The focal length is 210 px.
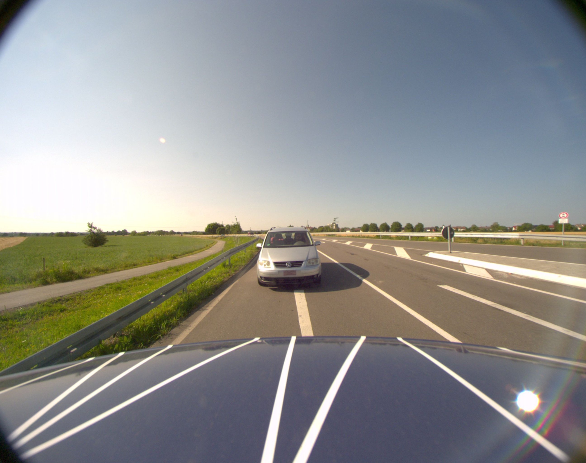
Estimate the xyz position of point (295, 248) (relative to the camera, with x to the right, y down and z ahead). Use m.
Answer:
(0.03, 0.45, 6.36)

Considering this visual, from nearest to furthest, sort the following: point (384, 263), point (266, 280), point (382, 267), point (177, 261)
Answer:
point (266, 280) < point (382, 267) < point (384, 263) < point (177, 261)

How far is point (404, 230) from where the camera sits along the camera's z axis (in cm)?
4214

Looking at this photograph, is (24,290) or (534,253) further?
(534,253)

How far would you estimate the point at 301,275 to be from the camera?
5118 mm

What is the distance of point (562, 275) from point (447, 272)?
98.5 inches

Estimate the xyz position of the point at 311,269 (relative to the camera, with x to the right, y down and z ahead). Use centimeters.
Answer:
(44, 91, 529)

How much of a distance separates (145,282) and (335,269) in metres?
9.72

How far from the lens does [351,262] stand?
31.9ft

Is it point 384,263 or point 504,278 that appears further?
point 384,263

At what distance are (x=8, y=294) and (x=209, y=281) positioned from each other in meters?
9.27

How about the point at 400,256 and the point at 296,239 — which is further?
the point at 400,256

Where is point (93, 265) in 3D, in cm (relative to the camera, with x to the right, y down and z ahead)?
(-1629, 254, 1670)

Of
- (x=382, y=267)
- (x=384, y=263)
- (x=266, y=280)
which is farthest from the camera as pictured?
(x=384, y=263)

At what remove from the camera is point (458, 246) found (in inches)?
548

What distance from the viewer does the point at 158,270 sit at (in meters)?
14.8

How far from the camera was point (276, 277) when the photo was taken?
4940mm

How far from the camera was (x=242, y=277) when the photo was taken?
7445 millimetres

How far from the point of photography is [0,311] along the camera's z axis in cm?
633

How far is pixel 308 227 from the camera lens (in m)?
61.4

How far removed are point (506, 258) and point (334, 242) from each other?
42.2 ft

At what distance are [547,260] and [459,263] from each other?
3.73 m

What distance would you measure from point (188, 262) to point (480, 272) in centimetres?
2072
